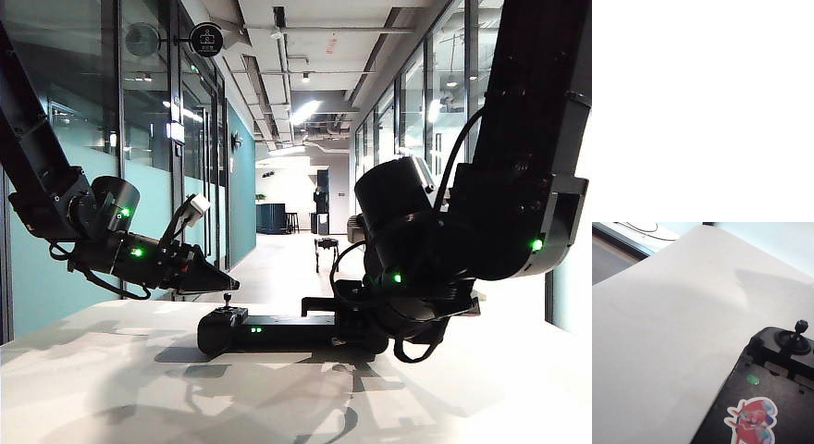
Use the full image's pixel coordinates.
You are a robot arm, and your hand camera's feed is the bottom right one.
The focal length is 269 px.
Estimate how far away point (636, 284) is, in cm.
30.0
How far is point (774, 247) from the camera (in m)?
1.110
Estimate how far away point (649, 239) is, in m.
1.803
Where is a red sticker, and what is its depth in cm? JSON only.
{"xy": [751, 423], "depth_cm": 17.8}
